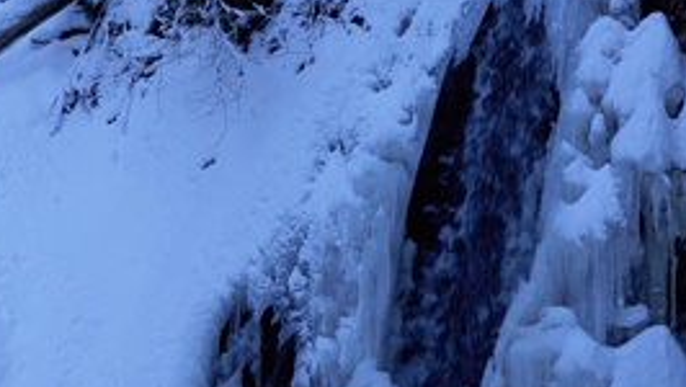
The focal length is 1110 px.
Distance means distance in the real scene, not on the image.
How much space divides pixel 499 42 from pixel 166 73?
2881 millimetres

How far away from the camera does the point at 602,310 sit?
20.2ft

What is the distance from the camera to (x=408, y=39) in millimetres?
7587

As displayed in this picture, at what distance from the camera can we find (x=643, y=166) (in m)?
6.14

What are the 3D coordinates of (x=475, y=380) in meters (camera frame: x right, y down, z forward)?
(0.79, 1.12, 6.69)

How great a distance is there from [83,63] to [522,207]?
432 centimetres

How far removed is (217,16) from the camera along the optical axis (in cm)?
803

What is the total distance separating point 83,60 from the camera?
9.36m

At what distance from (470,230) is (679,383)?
1.62 m

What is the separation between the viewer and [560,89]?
671 centimetres

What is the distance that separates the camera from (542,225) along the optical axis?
259 inches

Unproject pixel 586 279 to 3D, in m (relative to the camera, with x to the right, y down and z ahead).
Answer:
(1.35, 0.48, 6.23)

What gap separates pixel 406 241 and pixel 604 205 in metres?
1.48

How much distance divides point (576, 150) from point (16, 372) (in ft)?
13.6

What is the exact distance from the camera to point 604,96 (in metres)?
6.40

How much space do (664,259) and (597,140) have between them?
758mm

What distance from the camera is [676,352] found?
602 centimetres

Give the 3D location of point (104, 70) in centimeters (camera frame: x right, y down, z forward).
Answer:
(-197, -101, 913)
